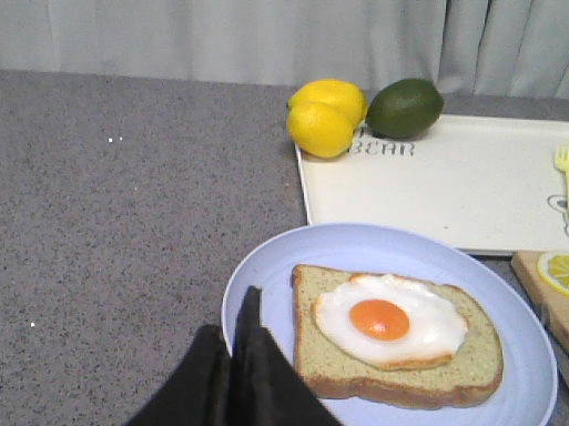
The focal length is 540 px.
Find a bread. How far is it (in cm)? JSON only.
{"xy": [458, 383], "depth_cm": 35.3}
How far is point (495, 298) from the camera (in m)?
0.416
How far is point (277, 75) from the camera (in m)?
0.758
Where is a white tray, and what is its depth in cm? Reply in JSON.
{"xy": [476, 185], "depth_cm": 57.7}
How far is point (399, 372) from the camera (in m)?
0.355
